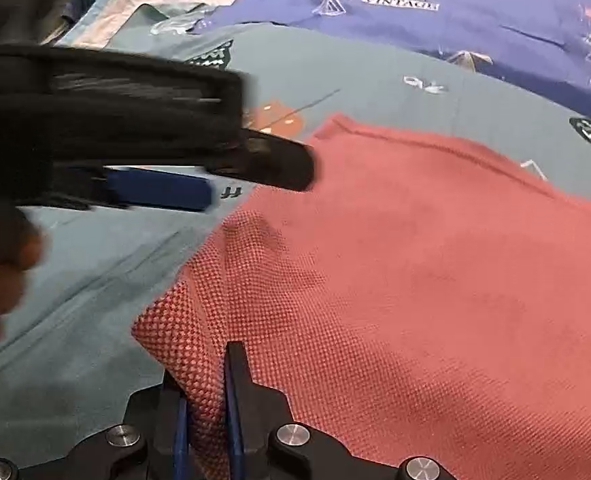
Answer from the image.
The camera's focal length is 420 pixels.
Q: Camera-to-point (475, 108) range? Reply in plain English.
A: Around 14.1 inches.
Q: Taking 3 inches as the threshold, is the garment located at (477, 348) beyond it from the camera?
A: yes
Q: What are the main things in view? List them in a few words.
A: black gripper, red cloth, grey printed fabric, purple fabric
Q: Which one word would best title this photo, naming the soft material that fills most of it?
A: Fabric
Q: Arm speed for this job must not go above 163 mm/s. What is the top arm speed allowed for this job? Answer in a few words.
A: 163 mm/s
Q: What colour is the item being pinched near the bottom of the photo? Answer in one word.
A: Red
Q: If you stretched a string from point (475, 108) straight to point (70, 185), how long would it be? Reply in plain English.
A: I get 13.7 inches.
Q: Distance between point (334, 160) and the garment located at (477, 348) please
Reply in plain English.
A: They're about 5.6 inches apart.
